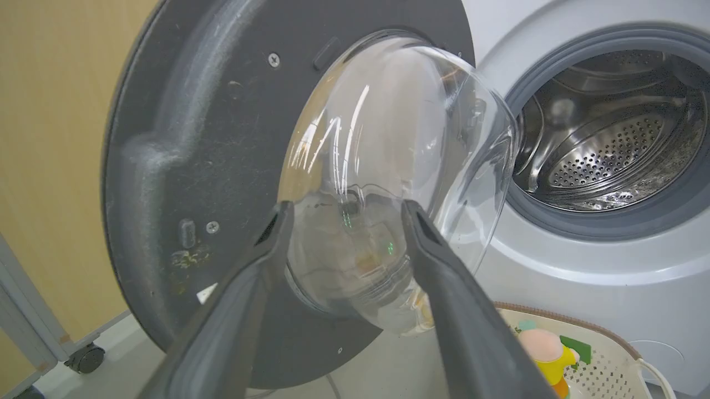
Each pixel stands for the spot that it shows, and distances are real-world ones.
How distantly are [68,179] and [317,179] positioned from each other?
60.5 centimetres

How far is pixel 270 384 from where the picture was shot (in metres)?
0.25

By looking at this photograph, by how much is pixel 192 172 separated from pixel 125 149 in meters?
0.04

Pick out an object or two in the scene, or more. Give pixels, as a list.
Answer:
- glass bowl (388, 165)

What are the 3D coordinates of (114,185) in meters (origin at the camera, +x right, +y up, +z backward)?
(-0.129, 0.005, -0.143)

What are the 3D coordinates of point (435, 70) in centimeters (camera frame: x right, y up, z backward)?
(6.7, 10.0, -21.7)

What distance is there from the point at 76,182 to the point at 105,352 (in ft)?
1.38

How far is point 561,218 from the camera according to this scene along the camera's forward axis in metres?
0.48

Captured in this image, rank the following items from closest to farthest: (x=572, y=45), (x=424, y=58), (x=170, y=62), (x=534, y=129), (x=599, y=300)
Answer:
(x=170, y=62) → (x=424, y=58) → (x=572, y=45) → (x=599, y=300) → (x=534, y=129)

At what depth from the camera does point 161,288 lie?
0.16 metres

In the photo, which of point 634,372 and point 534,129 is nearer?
point 634,372

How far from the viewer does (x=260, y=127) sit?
0.560ft

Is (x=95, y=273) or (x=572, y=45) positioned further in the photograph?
(x=95, y=273)

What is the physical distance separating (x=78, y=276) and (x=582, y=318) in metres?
1.02

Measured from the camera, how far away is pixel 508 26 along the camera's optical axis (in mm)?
388

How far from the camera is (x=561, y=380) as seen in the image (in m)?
0.48

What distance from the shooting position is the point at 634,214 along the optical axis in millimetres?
439

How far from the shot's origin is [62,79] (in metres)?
0.46
